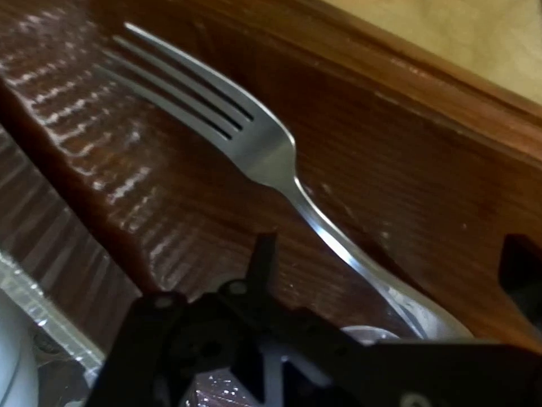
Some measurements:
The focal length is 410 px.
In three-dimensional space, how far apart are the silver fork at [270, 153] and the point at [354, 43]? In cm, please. approximately 5.2 cm
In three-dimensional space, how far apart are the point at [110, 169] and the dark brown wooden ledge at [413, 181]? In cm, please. approximately 13.2 cm
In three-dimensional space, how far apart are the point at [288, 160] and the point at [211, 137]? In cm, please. approximately 3.2 cm
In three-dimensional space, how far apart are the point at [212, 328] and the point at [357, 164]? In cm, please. approximately 8.7 cm
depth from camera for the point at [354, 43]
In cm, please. approximately 14.9 cm
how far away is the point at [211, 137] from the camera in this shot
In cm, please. approximately 16.5 cm
